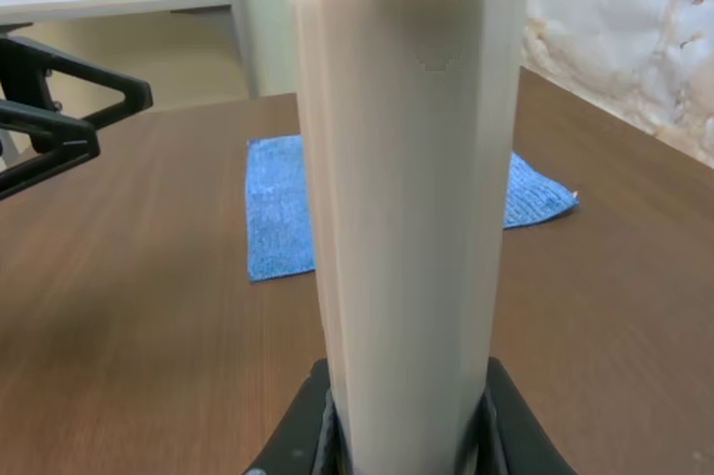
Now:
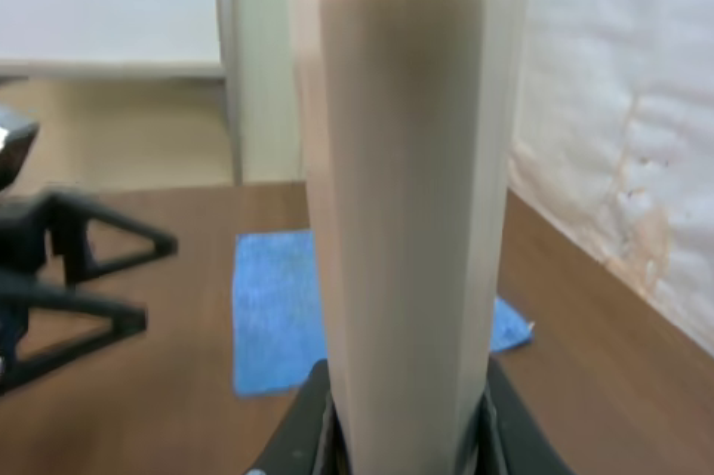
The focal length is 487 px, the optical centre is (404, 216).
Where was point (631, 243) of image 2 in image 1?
[686, 103]
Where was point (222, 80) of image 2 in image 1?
[228, 6]
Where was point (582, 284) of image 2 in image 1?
[631, 155]
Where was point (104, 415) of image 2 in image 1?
[114, 307]
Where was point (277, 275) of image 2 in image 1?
[292, 173]
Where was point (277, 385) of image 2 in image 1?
[295, 270]
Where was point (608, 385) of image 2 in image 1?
[668, 245]
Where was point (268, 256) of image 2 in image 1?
[282, 157]
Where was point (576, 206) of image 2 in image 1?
[619, 76]
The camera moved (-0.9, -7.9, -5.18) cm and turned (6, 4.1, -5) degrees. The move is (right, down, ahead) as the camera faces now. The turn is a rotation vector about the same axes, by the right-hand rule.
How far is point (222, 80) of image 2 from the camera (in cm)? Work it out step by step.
Same point in image 1: (228, 6)
Lens distortion: small
Without the rotation = (228, 6) rotated by (-6, -4.1, 5) degrees = (212, 44)
Parallax in y = 44 − 80 = -36 px
Pixels from centre = 44 − 216 = -172 px
Depth = (focal length × move down − pixels from centre × move ahead) / parallax = (487 × (-7.9) − (-172) × (-5.18)) / (-36) = (-3847.3 − 890.96) / (-36) = -4738.26 / (-36) = 131.6 cm
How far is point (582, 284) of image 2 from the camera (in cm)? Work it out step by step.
Same point in image 1: (631, 155)
Lens distortion: small
Without the rotation = (631, 155) rotated by (-6, -4.1, 5) degrees = (591, 225)
Parallax in y = 225 − 284 = -59 px
Pixels from centre = 225 − 216 = 9 px
Depth = (focal length × move down − pixels from centre × move ahead) / parallax = (487 × (-7.9) − 9 × (-5.18)) / (-59) = (-3847.3 − (-46.62)) / (-59) = -3800.68 / (-59) = 64.4 cm
